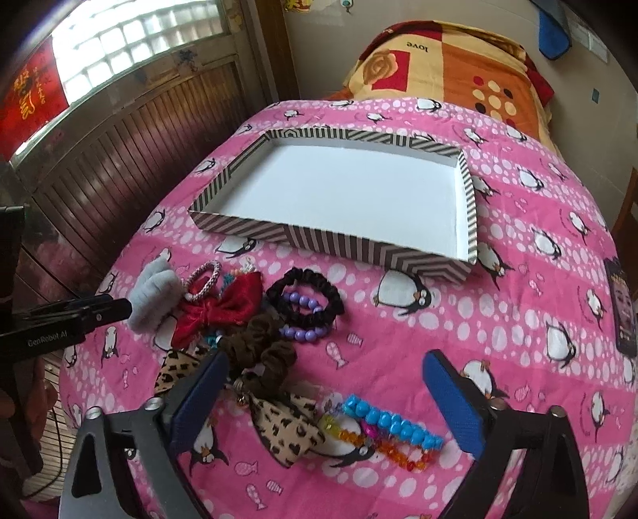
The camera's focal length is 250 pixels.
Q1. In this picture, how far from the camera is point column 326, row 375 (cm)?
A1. Approximately 18.6 cm.

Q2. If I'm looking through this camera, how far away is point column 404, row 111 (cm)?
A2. Approximately 38.1 cm.

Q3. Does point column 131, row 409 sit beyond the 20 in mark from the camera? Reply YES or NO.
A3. NO.

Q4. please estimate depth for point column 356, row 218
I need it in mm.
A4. Approximately 271 mm.

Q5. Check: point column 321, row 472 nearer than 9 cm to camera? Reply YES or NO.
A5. NO.

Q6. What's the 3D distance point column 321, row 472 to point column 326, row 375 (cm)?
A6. Approximately 8.0 cm.

